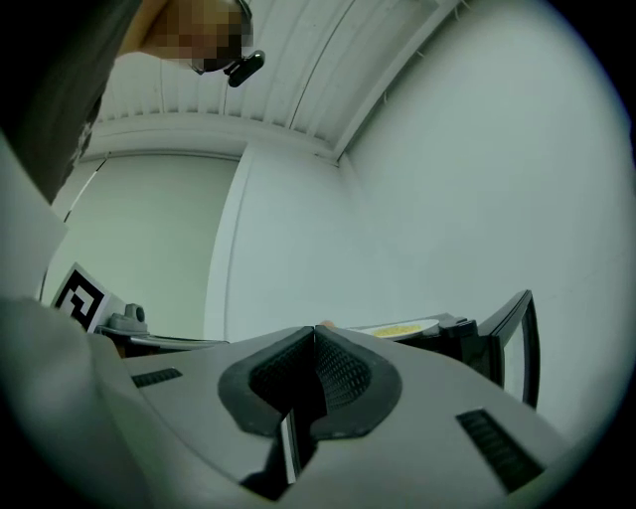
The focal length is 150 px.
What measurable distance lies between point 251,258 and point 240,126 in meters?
1.43

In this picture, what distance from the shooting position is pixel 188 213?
0.97 m

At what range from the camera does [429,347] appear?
161 mm

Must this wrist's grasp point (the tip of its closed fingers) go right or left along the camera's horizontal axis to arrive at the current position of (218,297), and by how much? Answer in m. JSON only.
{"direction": "left", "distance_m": 0.477}

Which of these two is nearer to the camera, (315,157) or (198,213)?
(198,213)

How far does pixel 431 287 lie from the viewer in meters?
0.71

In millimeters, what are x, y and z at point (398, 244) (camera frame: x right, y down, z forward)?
(544, -58, 931)

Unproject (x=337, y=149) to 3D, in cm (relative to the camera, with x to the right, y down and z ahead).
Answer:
(23.2, -119.7, 154.0)

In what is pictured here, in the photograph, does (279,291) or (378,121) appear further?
(378,121)

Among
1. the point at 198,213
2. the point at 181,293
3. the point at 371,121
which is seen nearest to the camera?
the point at 181,293

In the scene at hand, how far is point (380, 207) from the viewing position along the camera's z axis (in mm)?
1105

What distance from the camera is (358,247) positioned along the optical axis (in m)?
1.16

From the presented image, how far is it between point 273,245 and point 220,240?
0.31 m

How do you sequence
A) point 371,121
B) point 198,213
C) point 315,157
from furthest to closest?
point 315,157, point 371,121, point 198,213

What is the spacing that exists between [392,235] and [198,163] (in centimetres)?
193.2

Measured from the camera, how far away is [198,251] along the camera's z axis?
0.91 meters

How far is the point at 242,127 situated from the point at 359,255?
1.69 metres

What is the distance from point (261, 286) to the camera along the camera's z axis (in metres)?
0.76

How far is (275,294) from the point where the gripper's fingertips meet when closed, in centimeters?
71.8

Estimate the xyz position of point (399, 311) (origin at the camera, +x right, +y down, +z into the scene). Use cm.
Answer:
(52.7, 37.6, 85.4)

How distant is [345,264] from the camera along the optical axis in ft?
3.39

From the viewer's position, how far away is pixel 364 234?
3.898 ft

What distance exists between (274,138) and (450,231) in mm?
1754

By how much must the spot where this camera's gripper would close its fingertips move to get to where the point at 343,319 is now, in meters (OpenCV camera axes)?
(0.162, 0.346, 0.740)

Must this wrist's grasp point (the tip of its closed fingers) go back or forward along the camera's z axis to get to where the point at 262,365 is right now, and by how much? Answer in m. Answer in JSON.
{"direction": "back", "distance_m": 0.048}

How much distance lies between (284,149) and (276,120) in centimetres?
40.0

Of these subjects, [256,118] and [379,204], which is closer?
[379,204]
